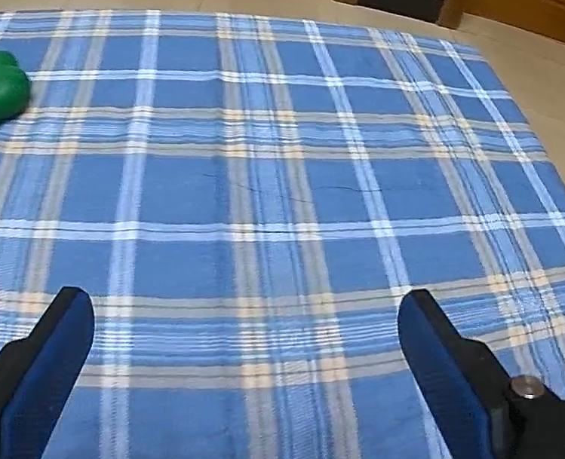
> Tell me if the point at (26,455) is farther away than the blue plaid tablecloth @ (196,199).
no
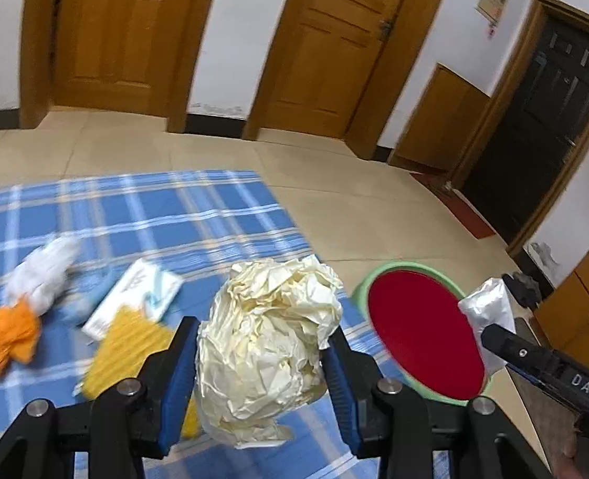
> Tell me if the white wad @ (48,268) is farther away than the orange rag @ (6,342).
yes
